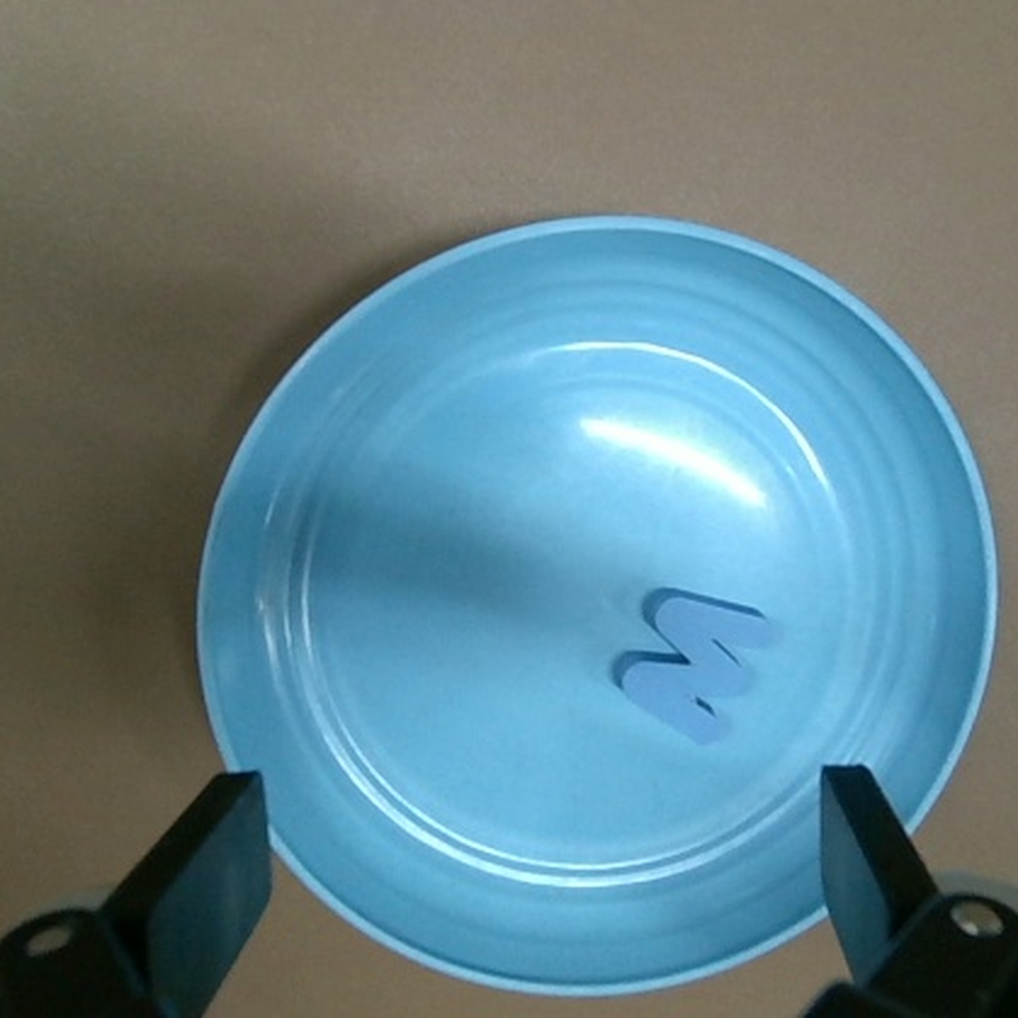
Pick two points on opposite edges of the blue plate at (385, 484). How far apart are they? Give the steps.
Real span ≈ 19.4 cm
Edge pixels: (306, 885), (882, 324)
Span in the image = √((882 - 306)² + (885 - 324)²) = 804 px
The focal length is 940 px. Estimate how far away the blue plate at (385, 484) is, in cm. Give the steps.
Distance = focal length × real span / span in the image = 940 × 19.4 / 804 = 22.7 cm
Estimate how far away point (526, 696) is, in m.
0.248
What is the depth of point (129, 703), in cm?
23.9
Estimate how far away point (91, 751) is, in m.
0.239
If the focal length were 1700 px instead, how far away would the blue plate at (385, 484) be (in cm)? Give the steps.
Distance = focal length × real span / span in the image = 1700 × 19.4 / 804 = 41.0 cm
